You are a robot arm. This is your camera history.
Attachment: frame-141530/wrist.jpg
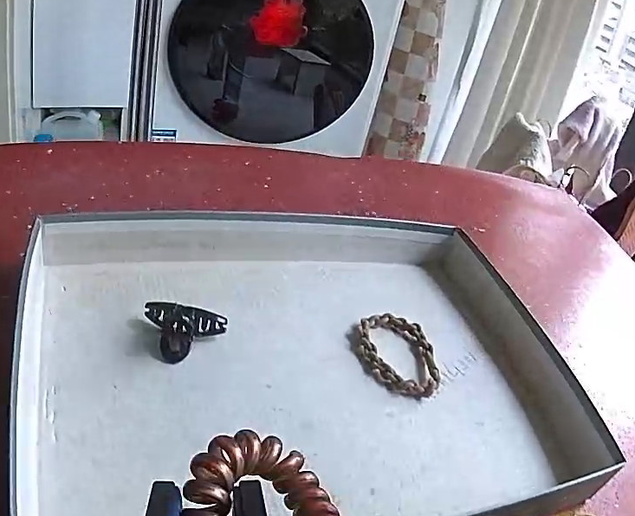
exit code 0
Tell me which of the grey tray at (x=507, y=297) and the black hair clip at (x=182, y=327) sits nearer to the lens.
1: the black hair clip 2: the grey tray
1
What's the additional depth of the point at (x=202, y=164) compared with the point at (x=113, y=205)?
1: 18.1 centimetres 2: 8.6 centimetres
2
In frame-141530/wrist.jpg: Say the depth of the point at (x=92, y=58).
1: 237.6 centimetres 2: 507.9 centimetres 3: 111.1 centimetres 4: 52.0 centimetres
3
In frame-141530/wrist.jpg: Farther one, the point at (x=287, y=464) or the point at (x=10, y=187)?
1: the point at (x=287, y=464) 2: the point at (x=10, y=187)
2
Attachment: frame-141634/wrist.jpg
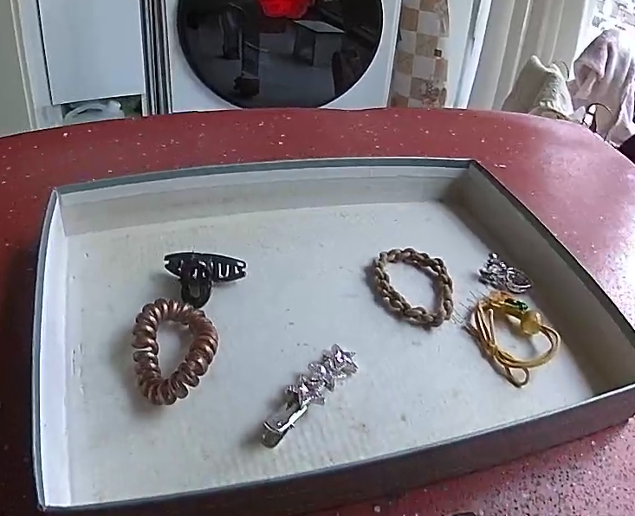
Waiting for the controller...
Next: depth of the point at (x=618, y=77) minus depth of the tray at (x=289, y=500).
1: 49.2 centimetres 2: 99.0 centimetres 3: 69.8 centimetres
3
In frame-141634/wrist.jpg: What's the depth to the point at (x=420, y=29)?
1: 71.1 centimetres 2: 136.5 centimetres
2
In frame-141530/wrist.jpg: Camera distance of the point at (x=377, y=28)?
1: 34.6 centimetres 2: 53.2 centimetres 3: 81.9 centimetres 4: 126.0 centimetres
4
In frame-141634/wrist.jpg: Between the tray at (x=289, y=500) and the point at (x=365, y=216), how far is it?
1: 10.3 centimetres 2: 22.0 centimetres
2
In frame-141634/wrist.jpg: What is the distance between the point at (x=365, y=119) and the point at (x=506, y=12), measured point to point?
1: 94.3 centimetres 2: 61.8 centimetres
1
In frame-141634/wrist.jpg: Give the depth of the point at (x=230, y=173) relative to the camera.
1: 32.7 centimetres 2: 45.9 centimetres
1
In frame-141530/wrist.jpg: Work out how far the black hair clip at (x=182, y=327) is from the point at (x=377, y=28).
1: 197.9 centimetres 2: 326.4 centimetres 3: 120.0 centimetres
3
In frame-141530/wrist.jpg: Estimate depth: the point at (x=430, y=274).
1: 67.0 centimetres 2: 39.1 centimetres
2
